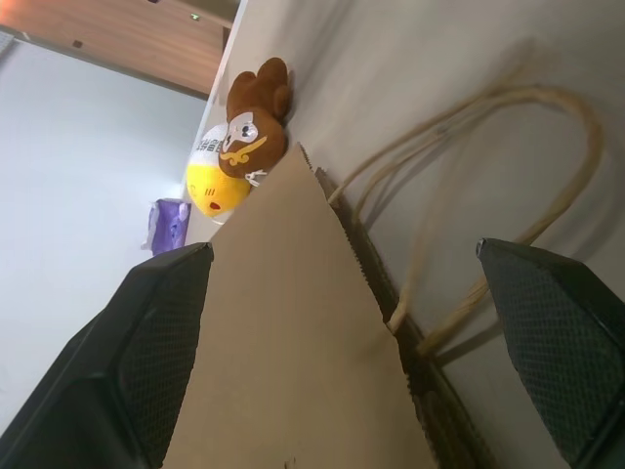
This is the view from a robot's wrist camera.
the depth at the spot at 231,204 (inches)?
15.0in
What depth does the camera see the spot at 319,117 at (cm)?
26.4cm
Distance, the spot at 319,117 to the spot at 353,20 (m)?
0.063m
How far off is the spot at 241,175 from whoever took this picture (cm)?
33.2cm
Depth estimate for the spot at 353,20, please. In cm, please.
24.3cm
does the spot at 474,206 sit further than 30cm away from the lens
No
